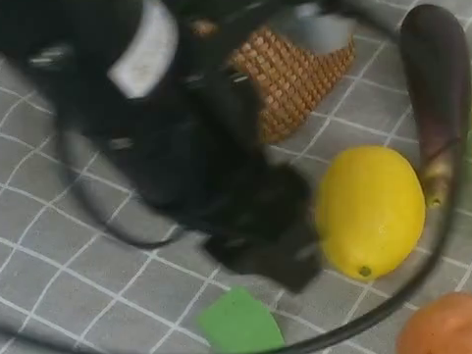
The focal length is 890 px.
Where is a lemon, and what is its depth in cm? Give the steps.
Location: (371, 202)
Edge pixels: (356, 148), (384, 273)
Apparent size = sqrt((384 - 356)^2 + (273 - 148)^2) = 128 px
Actual size: about 7.8 cm
Depth = focal length * actual size / apparent size = 890 * 7.8 / 128 = 54.2 cm
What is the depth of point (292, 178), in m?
0.360
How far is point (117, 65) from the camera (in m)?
0.302
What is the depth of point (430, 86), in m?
0.594
